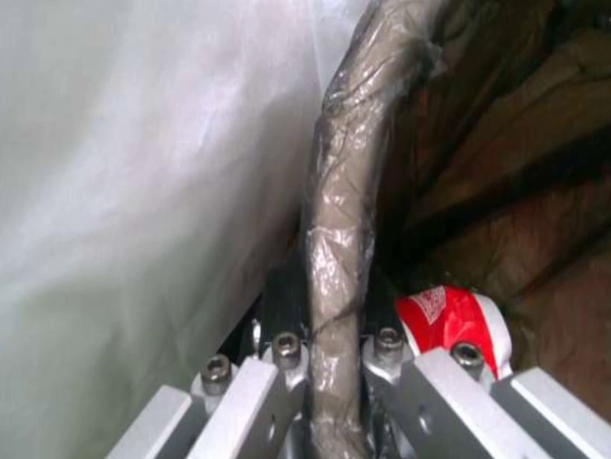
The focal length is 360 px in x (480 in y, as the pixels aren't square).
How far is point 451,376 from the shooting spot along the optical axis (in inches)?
3.19

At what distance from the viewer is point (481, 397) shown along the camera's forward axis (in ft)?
0.250

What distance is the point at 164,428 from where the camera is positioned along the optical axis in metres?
0.076

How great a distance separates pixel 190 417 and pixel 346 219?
2.18 inches

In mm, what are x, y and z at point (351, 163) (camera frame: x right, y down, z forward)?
(13, -14, 104)

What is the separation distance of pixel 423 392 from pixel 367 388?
0.81 inches

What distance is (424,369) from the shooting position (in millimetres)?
84

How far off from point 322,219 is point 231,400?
44mm

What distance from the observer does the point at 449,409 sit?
0.076m

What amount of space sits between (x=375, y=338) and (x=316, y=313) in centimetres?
1.7

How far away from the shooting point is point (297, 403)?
3.85 inches

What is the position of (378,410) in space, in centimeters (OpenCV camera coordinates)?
(2.0, 3.7, 9.9)

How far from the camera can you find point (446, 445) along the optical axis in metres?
0.078

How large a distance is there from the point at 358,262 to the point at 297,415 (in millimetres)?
36

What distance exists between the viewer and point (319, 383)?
0.096 metres

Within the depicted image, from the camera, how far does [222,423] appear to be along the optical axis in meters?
0.075

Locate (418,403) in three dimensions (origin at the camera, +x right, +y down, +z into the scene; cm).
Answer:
(2.6, 3.1, 8.6)
